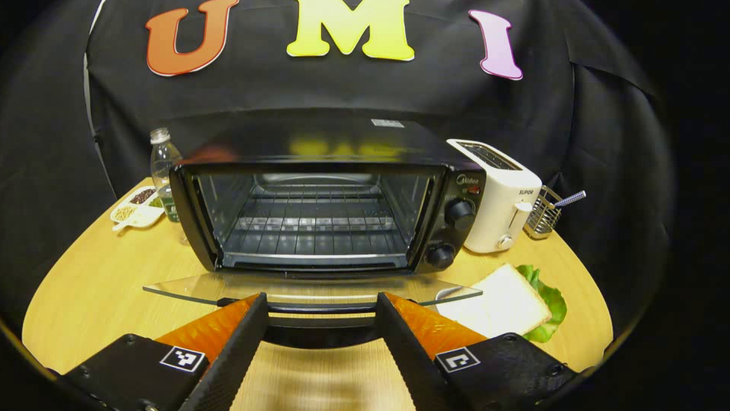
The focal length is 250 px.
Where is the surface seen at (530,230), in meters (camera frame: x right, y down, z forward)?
(0.350, 0.059, 0.415)

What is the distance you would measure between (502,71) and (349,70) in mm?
483

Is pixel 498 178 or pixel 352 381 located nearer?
pixel 352 381

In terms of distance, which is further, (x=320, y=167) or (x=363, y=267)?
(x=363, y=267)

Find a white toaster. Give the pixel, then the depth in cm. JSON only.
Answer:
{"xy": [501, 193], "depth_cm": 29.8}

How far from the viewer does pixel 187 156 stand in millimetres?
196

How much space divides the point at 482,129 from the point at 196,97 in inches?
32.95

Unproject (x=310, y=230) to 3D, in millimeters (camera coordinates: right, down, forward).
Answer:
(-77, 41, 333)

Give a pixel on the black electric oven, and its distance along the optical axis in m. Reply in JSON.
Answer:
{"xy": [329, 205], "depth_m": 0.388}

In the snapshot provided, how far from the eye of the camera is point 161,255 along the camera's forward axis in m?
0.28

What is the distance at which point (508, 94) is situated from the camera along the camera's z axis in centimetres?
58.6

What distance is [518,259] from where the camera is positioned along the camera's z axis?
1.209 feet

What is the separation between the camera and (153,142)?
22.1 centimetres

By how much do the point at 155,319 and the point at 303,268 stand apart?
0.735ft

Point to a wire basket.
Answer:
(545,212)

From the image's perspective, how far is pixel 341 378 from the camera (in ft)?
0.63

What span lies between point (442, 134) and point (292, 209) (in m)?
0.52

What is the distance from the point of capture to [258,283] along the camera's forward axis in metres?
0.28

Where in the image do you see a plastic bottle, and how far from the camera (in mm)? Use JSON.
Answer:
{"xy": [162, 162], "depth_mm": 242}

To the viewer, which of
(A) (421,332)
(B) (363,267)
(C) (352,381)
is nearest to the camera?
(A) (421,332)

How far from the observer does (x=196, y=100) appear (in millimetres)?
478
